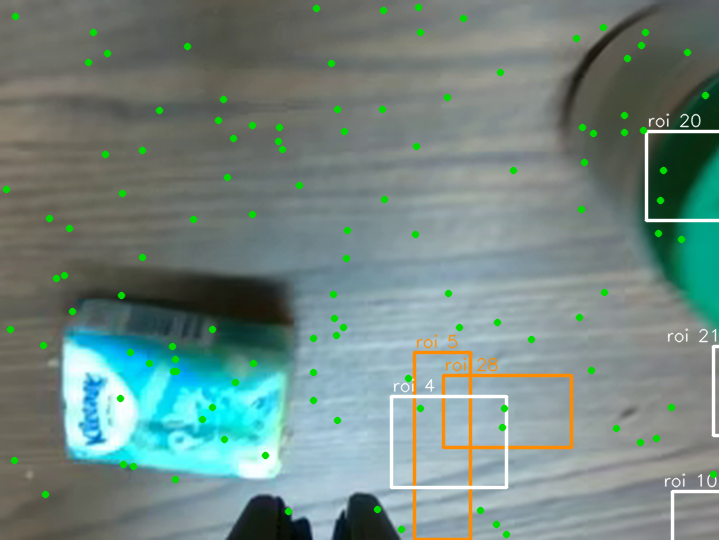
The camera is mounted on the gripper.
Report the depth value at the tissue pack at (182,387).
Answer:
24.4 centimeters
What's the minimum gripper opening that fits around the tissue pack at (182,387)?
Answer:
7.5 centimeters
